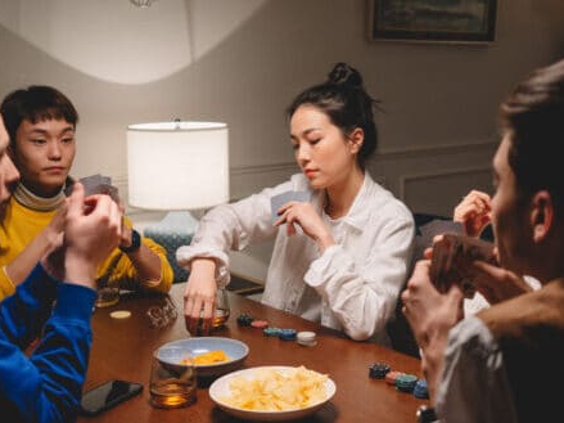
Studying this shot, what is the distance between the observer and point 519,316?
81 cm

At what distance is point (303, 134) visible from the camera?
2.23 metres

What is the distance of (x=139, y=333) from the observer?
1.80 metres

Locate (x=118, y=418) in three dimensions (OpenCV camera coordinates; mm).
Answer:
(-285, 361, 1311)

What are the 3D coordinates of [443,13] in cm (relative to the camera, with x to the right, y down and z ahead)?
(85, -104, 395)

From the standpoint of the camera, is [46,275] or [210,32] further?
[210,32]

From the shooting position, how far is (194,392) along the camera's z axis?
1.37 metres

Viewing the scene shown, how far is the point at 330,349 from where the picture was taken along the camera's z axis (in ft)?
5.43

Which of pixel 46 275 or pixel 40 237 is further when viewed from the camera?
pixel 40 237

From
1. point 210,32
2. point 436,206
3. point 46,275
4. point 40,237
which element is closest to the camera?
point 46,275

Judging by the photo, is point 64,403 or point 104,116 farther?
point 104,116

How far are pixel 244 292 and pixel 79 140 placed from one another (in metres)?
0.87

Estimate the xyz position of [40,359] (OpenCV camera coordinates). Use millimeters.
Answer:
(-352, 215, 1095)

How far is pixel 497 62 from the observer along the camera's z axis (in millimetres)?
4357

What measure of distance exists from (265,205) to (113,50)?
1.00 meters

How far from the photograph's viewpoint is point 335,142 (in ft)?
7.27

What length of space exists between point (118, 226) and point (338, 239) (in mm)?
1104

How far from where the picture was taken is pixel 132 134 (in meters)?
2.56

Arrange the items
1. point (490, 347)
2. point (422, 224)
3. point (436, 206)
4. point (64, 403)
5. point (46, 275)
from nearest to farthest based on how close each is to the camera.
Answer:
point (490, 347), point (64, 403), point (46, 275), point (422, 224), point (436, 206)

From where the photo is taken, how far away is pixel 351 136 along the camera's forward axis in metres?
2.25

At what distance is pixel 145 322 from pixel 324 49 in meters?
2.05

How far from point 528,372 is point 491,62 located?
3797 millimetres

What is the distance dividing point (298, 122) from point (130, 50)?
41.3 inches
